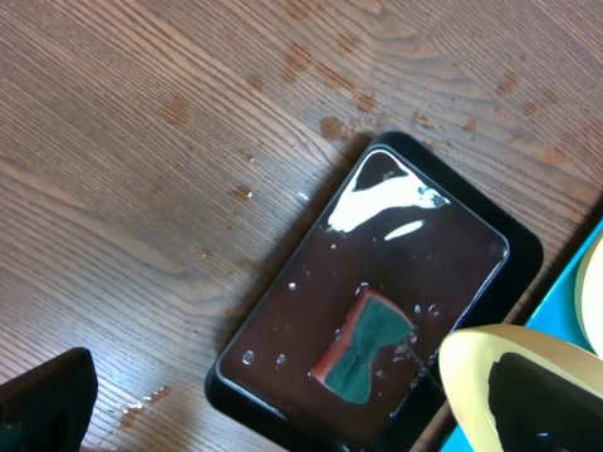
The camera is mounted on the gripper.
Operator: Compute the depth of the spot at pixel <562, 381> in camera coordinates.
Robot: 0.079 meters.
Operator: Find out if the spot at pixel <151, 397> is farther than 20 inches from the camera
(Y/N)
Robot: N.
